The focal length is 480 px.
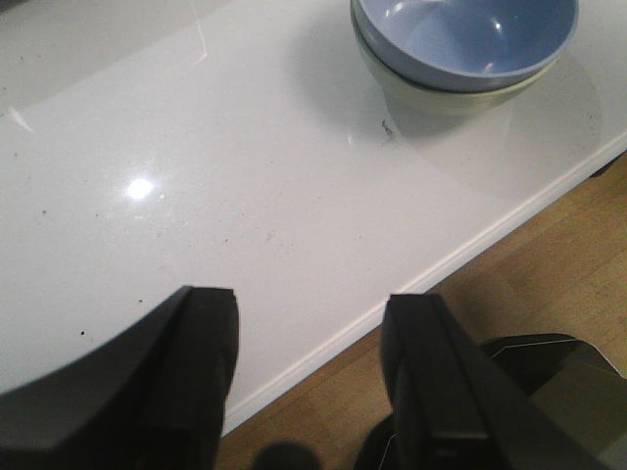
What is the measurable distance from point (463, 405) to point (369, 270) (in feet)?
0.712

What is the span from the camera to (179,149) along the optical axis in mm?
330

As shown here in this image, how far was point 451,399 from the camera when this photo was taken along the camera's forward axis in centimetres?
7.9

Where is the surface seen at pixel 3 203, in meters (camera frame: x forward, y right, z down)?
(0.321, -0.206, -0.007)

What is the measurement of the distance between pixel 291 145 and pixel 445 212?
0.111m

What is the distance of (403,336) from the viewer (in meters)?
0.096

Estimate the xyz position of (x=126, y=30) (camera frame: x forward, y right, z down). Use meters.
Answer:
(0.370, -0.143, -0.140)

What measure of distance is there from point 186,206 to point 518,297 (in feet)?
2.915

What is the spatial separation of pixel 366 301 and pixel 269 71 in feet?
0.590

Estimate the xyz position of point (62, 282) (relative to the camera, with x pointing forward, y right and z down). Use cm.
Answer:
(30.0, -15.6, 4.3)

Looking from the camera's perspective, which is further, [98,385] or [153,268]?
[153,268]

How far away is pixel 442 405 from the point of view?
0.077m

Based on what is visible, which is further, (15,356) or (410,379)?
(15,356)

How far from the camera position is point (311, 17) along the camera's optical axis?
0.367 m

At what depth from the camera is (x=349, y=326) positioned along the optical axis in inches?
11.12

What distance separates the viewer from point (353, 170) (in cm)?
31.9

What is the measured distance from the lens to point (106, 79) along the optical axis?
1.162ft

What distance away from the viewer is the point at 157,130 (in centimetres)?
33.7

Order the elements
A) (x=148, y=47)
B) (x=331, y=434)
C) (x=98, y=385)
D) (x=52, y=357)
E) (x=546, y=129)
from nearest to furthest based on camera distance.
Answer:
(x=98, y=385) → (x=52, y=357) → (x=546, y=129) → (x=148, y=47) → (x=331, y=434)

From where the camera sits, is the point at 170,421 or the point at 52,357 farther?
the point at 52,357

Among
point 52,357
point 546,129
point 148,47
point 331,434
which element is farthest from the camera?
point 331,434

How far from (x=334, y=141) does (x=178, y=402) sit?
26.4 centimetres

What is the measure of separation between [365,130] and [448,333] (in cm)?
24.6
